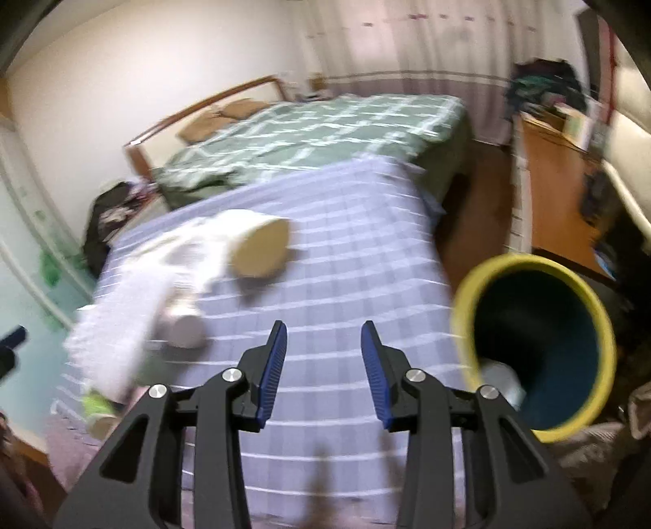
Point (x=336, y=397) sits 0.17 meters from the camera.
From the lens, point (x=204, y=295) is about 0.28 meters away.
Between point (x=126, y=179) and point (x=162, y=211), the distance is 0.58 meters.
In camera coordinates, point (x=126, y=179) has a depth of 1.65 meters.
The range from the camera to point (x=291, y=92) is 2.69 meters.
Point (x=162, y=211) has a depth from the camera of 1.73 meters.
